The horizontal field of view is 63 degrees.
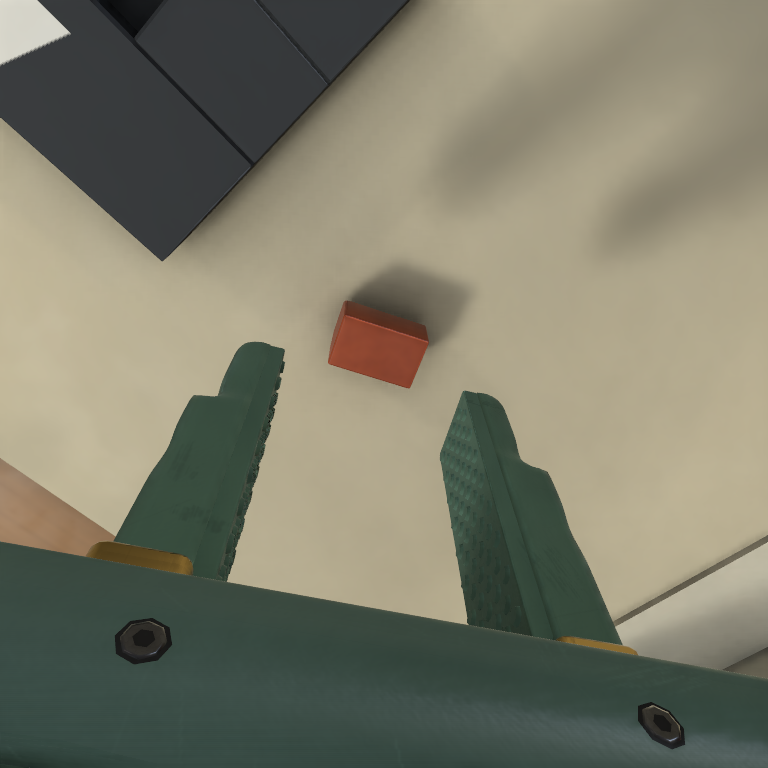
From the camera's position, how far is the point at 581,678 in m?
0.064

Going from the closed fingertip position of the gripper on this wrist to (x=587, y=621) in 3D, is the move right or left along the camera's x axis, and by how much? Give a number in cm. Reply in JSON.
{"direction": "right", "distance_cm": 3.4}

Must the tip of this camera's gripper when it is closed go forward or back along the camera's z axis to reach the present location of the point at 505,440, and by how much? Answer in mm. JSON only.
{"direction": "back", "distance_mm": 20}

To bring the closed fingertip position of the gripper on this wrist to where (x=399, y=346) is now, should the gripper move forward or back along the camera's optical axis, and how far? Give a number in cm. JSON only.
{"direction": "forward", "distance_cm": 4.2}

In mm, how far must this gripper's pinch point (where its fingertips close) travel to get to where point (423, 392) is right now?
76

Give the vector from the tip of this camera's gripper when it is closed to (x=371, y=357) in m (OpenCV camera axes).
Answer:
(0.000, -0.013, 0.044)

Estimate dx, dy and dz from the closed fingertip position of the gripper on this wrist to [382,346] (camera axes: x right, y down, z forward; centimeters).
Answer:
(0.4, -1.7, 4.2)

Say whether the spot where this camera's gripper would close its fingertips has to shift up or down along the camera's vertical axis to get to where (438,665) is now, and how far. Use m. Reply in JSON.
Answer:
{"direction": "down", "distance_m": 0.023}

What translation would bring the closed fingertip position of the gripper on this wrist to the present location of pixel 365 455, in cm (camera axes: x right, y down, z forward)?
(-0.3, 2.2, 8.6)

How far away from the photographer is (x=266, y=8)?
0.508 feet

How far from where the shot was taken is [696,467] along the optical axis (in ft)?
0.798

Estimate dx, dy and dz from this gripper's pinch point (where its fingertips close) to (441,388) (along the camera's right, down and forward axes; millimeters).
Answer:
(25, -3, 73)

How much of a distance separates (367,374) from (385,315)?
2.0cm

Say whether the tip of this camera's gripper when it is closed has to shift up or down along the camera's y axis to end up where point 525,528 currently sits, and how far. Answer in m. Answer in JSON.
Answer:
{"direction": "down", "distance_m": 0.020}

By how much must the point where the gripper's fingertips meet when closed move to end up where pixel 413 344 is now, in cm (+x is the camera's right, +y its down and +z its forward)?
(1.4, -1.7, 4.2)

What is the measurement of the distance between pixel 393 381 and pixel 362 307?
0.026 meters

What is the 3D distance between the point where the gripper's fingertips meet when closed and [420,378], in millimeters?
73

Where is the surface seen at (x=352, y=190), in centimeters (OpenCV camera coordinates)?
(-1.0, -6.0, 19.3)

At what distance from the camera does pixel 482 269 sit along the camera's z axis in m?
0.206

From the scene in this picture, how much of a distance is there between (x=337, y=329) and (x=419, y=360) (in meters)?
0.028
